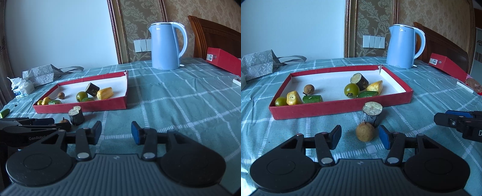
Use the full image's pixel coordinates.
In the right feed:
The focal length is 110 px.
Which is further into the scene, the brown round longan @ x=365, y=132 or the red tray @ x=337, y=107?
The red tray, it's more distant.

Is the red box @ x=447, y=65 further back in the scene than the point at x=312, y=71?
Yes

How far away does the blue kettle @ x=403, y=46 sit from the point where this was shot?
Roughly 49.1 centimeters from the viewpoint.

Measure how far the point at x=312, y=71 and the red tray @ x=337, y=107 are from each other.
Just about 19.8 centimeters.

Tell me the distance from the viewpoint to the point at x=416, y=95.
It's roughly 29.8 centimeters from the lens.

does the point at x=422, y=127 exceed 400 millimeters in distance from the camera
No

